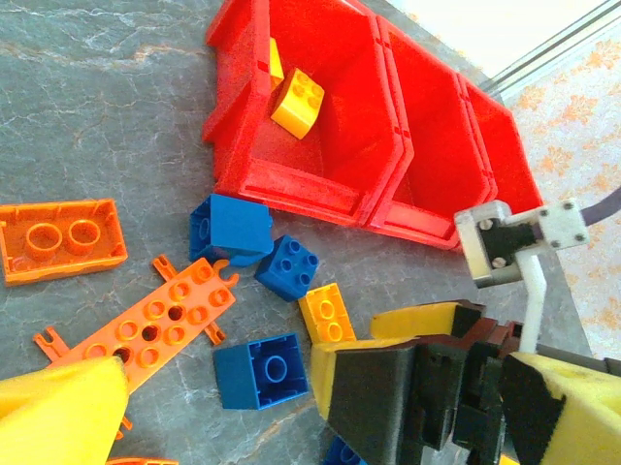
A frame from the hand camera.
What left-right shift would put the TCP in line with the flat orange plate at (155, 325) in cm? Tell me briefly. -> My estimate is 7.6 centimetres left.
How far ahead of the fingertips is the flat orange plate at (155, 325), measured along the gripper's pointing direction in cm? Tell me briefly. -> 7.9 centimetres in the pointing direction.
